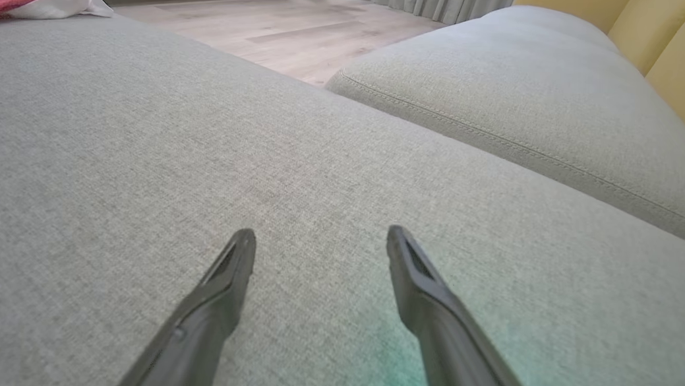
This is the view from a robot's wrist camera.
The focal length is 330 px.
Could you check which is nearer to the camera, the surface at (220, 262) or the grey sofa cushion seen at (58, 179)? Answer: That's the surface at (220, 262).
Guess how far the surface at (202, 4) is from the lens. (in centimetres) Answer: It's about 208.7 centimetres away.
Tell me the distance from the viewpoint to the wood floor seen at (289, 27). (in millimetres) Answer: Approximately 2020 millimetres.
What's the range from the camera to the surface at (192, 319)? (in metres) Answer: 0.068 metres or so.
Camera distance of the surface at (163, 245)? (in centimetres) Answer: 11.1 centimetres or so.
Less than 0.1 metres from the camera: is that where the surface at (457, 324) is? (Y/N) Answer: Y
